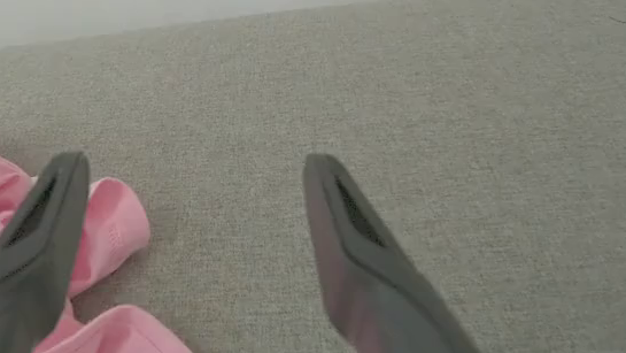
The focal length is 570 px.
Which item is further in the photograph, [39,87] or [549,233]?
[39,87]

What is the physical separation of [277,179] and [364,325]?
20.7 centimetres

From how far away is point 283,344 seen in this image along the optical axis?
233 millimetres

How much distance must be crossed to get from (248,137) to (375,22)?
0.158 metres

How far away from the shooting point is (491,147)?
30.9cm

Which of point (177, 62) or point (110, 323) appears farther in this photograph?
point (177, 62)

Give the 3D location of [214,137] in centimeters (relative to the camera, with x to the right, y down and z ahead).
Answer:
(-5.5, -2.1, 31.6)

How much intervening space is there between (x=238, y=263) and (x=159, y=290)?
36 millimetres

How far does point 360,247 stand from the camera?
92 mm

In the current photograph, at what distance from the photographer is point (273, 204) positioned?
11.01 inches

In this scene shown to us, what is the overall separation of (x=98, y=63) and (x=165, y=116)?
9.9 cm

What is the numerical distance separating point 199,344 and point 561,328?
0.136 metres

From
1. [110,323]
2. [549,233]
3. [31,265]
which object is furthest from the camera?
[549,233]

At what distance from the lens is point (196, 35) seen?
1.376 ft

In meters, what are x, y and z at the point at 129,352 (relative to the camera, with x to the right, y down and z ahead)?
(-0.070, 0.067, 0.218)

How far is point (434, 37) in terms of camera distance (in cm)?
39.2

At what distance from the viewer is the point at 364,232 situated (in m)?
0.097

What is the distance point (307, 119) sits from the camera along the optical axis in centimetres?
32.5

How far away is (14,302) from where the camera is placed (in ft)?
0.241

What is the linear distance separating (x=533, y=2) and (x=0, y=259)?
1.397 feet

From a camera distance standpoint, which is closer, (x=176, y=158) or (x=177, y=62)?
(x=176, y=158)

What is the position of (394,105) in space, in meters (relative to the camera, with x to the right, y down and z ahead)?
(0.045, -0.041, 0.334)

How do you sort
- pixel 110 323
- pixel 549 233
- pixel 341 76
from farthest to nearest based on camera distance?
pixel 341 76, pixel 549 233, pixel 110 323
